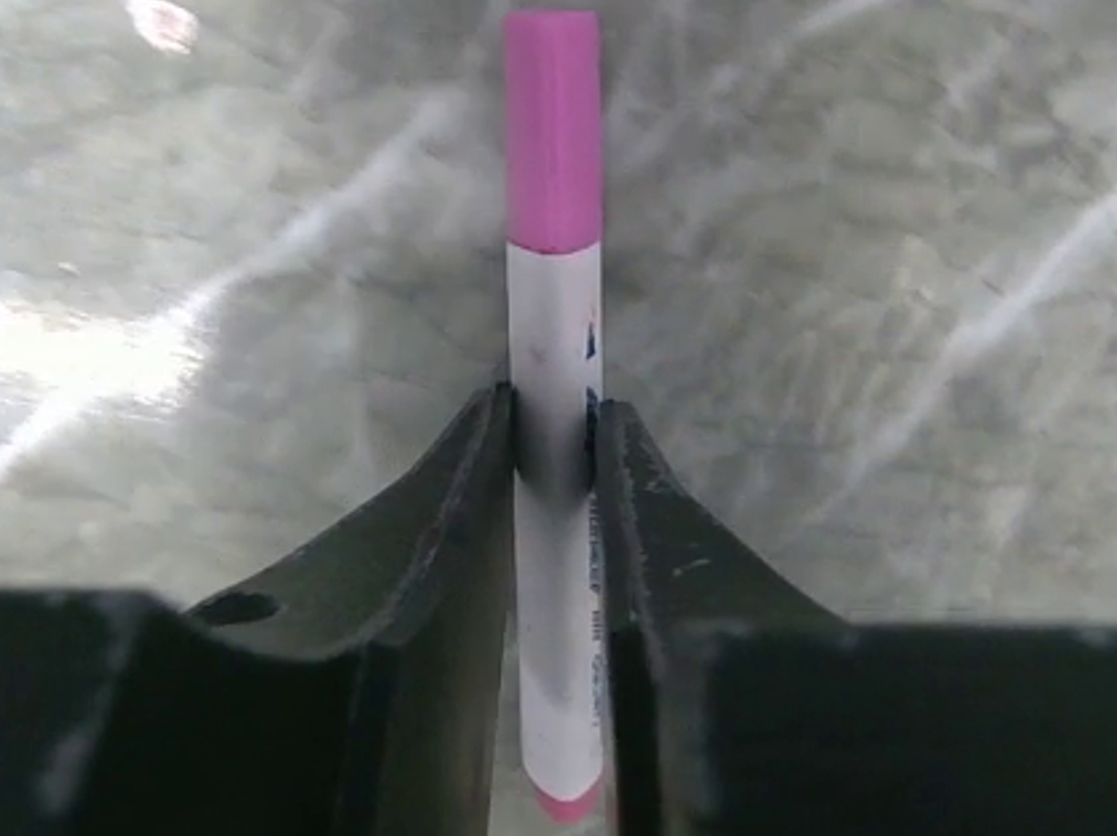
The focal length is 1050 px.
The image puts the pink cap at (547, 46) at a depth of 5 inches.
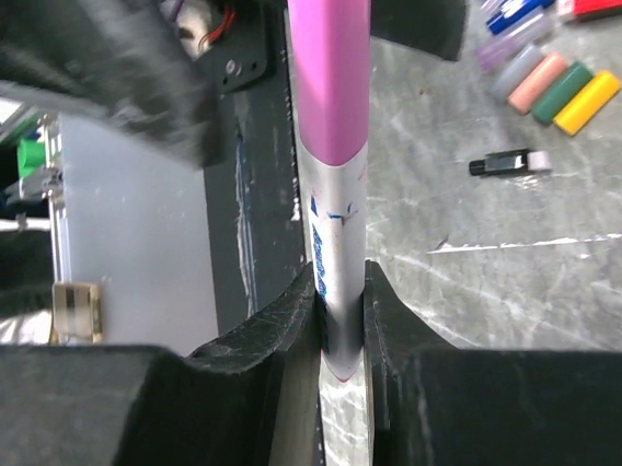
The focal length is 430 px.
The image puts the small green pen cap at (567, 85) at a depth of 8 inches.
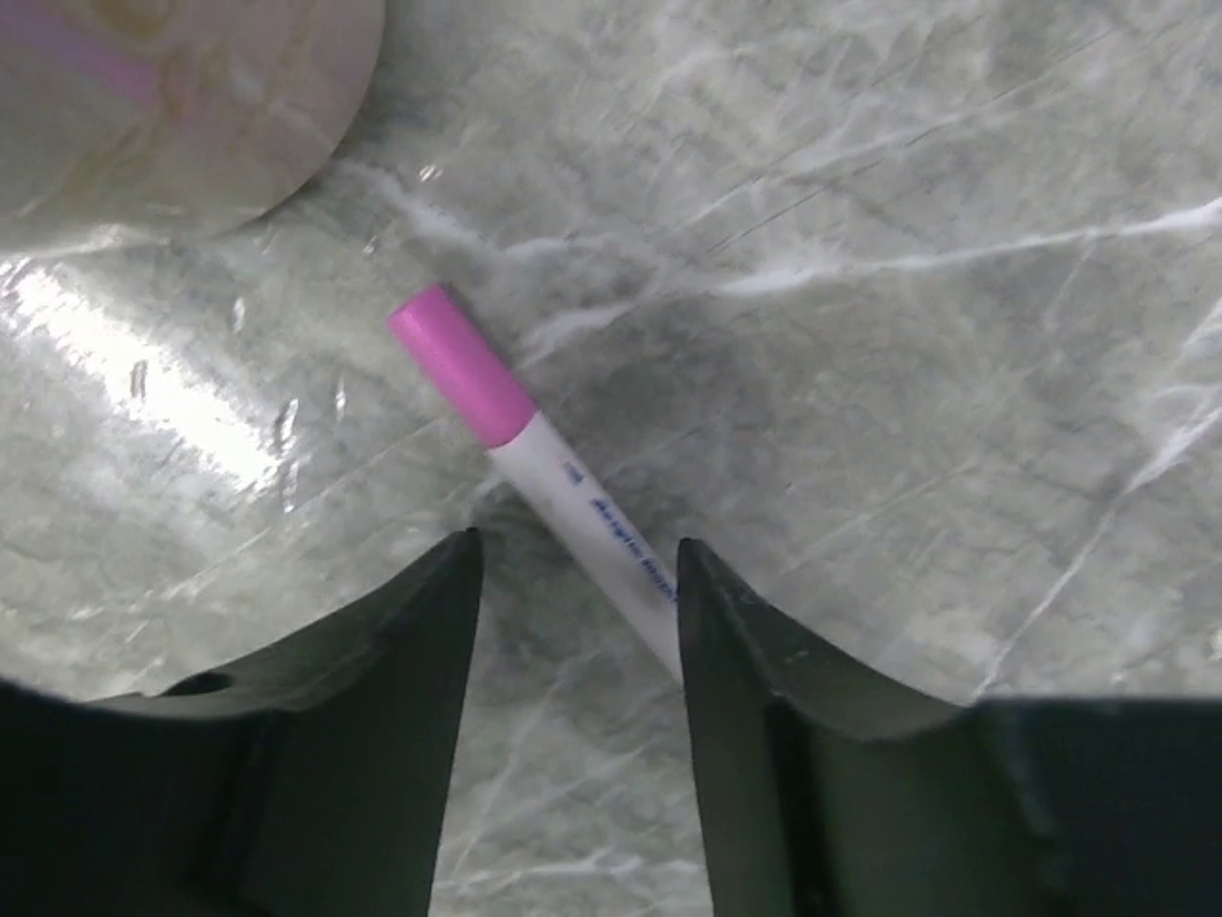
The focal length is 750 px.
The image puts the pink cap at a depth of 5 inches.
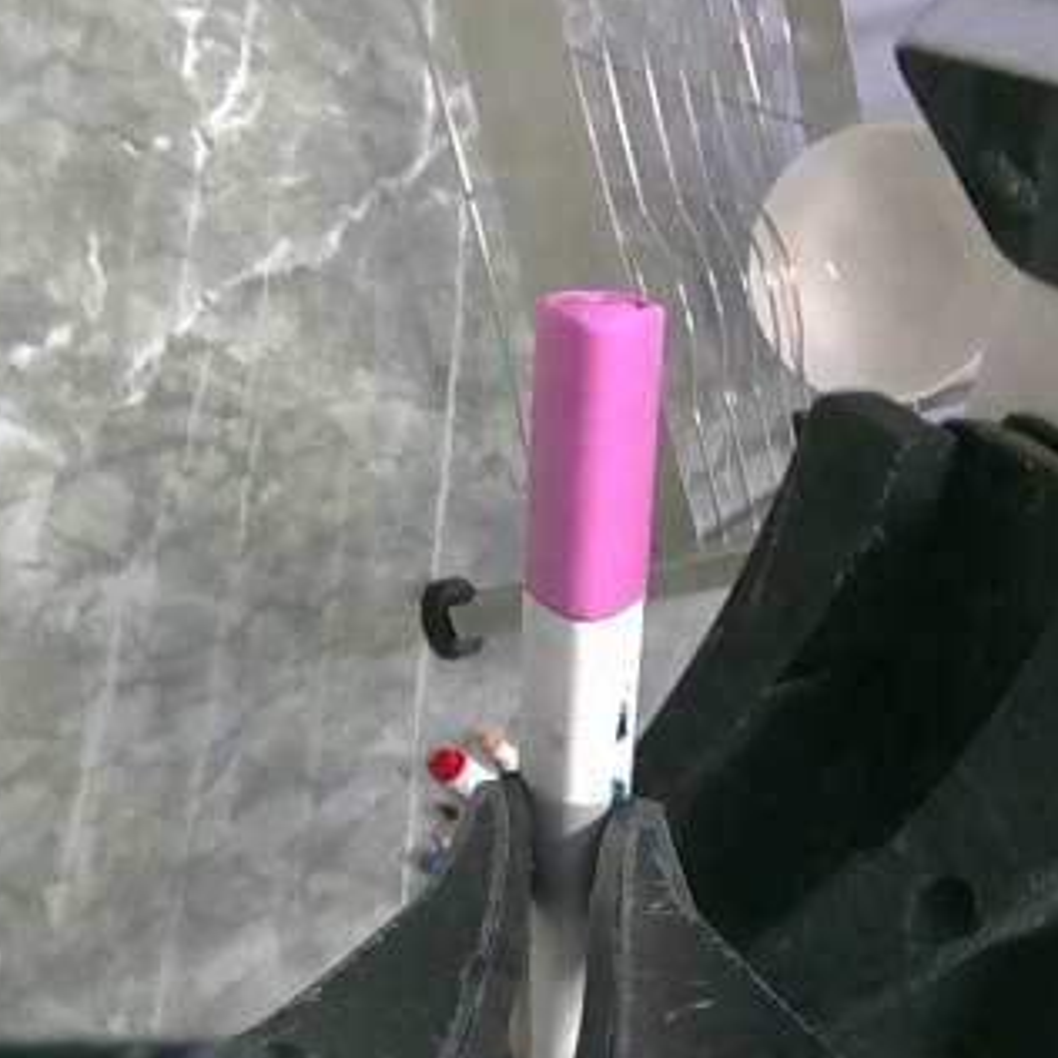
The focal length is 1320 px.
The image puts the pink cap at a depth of 5 inches.
